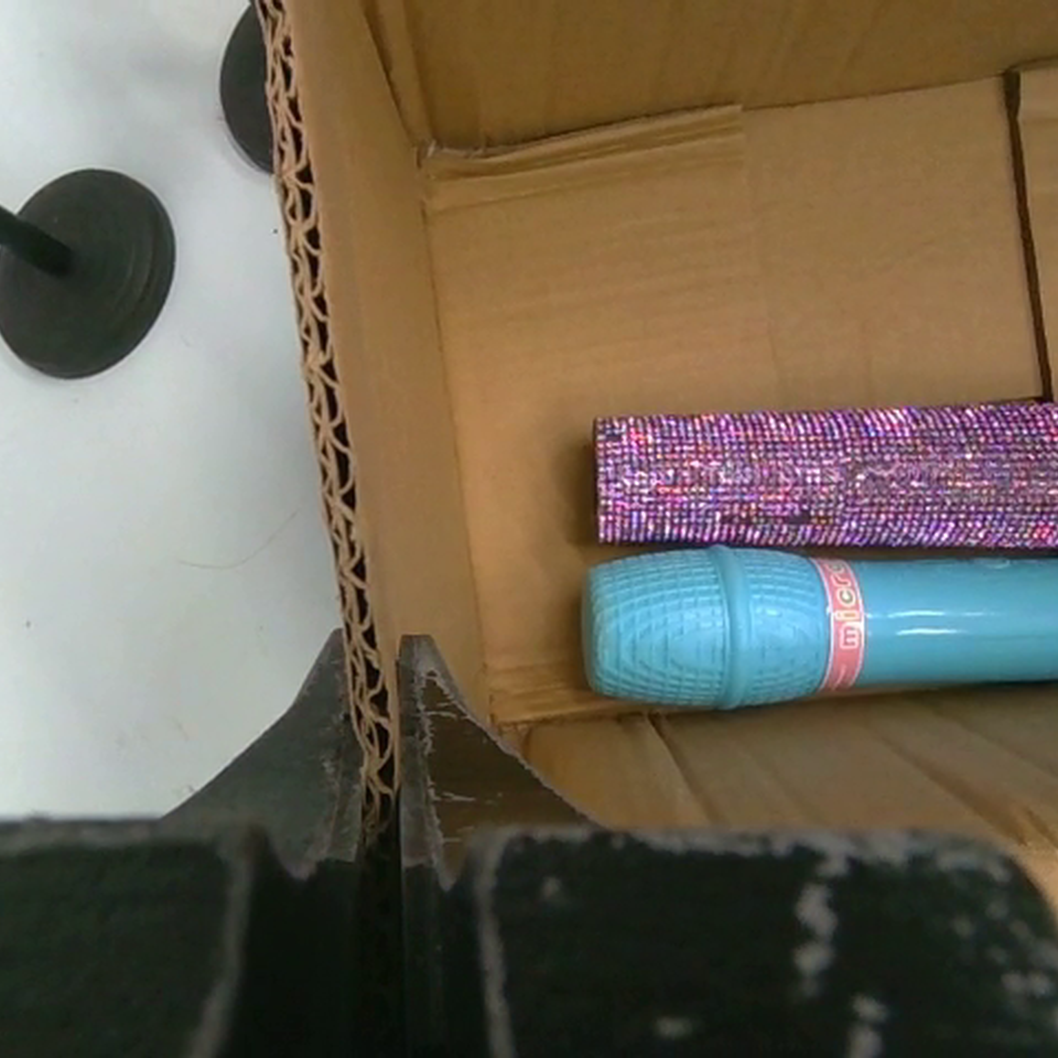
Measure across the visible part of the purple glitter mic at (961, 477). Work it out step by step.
Actual size ≈ 4.0 cm
Edges: (961, 406), (961, 545)
Size in the image = 545 - 406 = 139 px
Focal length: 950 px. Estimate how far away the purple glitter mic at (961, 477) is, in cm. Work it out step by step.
Depth = focal length × actual size / size in the image = 950 × 4.0 / 139 = 27.3 cm
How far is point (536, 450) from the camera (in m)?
0.299
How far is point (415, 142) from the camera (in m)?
0.297
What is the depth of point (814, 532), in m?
0.268
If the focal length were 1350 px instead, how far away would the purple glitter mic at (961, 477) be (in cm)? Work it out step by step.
Depth = focal length × actual size / size in the image = 1350 × 4.0 / 139 = 38.8 cm
